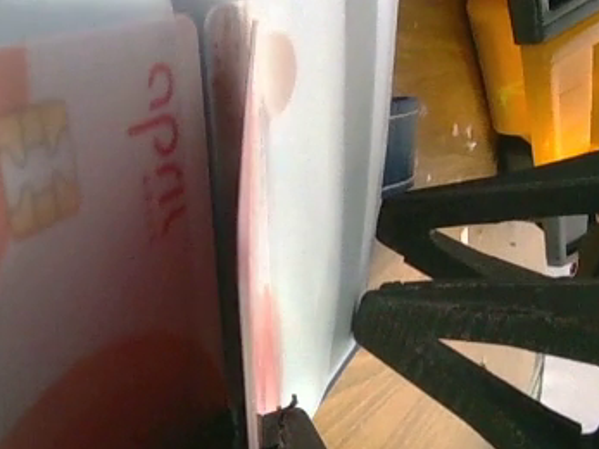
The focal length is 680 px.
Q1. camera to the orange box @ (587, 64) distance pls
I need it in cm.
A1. 25.4

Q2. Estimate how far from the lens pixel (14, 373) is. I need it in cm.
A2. 6.2

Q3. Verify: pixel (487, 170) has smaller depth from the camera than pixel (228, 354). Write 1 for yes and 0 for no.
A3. 0

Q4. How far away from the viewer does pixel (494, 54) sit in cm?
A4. 27.1

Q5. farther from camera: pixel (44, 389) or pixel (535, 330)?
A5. pixel (535, 330)

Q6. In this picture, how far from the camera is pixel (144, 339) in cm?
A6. 8.0

